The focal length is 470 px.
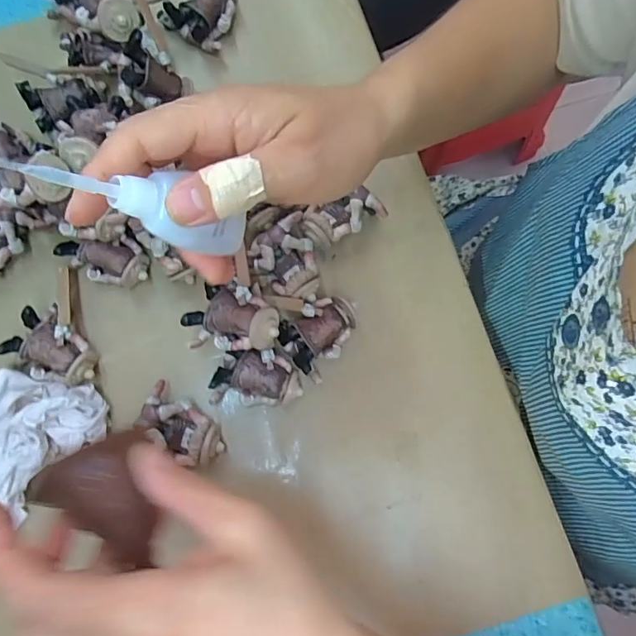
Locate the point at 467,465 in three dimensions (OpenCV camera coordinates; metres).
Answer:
(0.102, 0.101, 0.320)

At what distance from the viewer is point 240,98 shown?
0.189m

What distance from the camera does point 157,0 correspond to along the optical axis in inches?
15.14

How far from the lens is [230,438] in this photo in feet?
1.034

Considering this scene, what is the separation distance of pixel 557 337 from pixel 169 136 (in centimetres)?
20.6

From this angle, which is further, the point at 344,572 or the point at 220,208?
the point at 344,572

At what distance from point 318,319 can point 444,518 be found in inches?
6.20

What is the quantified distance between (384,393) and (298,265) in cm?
10.9

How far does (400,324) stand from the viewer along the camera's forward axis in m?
0.344

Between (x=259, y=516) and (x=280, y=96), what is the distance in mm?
173

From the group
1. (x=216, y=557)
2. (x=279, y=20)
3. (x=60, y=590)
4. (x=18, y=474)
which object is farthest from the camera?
(x=279, y=20)

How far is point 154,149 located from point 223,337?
5.33 inches

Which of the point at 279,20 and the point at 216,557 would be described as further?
the point at 279,20

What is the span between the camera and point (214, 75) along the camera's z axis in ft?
1.314

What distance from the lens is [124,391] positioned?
32.5cm

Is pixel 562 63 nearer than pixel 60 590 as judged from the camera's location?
No

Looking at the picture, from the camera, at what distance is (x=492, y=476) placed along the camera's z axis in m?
0.318

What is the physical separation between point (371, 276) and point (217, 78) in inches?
8.59

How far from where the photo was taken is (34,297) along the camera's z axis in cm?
33.5

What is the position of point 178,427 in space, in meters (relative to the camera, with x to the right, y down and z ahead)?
(-0.093, 0.073, 0.301)

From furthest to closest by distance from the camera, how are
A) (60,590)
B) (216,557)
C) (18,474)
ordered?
1. (18,474)
2. (216,557)
3. (60,590)

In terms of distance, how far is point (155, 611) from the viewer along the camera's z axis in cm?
15.6

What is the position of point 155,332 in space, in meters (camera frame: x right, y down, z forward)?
(-0.119, 0.011, 0.333)
